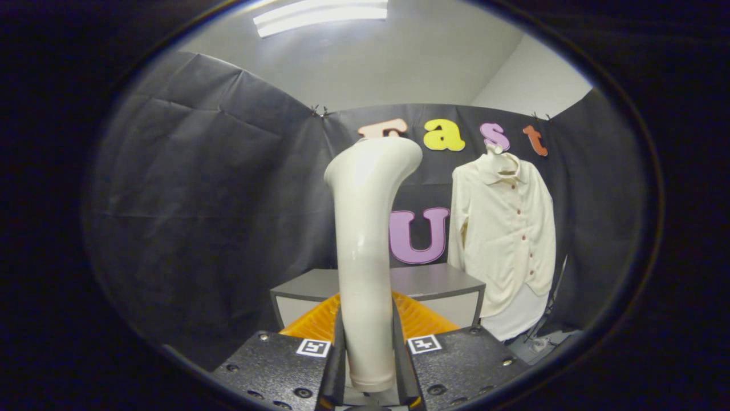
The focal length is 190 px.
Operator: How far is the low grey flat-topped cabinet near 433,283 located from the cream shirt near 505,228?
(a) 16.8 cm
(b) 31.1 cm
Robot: (b)
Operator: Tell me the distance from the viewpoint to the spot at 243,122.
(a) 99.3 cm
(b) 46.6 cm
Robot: (b)
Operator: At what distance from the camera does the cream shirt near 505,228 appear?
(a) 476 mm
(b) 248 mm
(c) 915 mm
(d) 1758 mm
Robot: (a)
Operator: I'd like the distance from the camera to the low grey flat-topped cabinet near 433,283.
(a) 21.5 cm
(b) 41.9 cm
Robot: (b)
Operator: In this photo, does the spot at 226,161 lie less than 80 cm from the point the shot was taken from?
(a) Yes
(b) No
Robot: (a)
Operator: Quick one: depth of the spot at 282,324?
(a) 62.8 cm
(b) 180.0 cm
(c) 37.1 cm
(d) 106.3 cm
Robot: (c)
